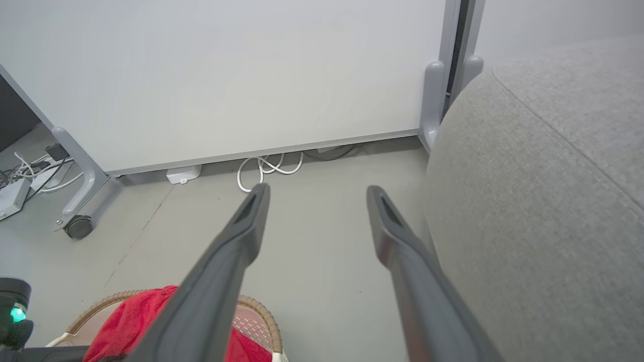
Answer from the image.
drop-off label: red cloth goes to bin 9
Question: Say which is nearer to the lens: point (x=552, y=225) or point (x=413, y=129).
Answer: Point (x=552, y=225)

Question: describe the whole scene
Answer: Two dark gripper fingers point into the view over a plain grey floor. A large white panel on a wheeled frame stands across the back with white cable on the floor by its lower edge, and a rounded grey fabric piece fills the right side. At the bottom left there's a basket with red cloth in it.

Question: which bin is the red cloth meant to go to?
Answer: bin 9

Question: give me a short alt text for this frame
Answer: Wrist camera view of a gripper above a grey floor, with a white board on wheels and a basket holding red cloth.

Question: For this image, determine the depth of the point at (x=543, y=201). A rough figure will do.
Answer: 15 centimeters

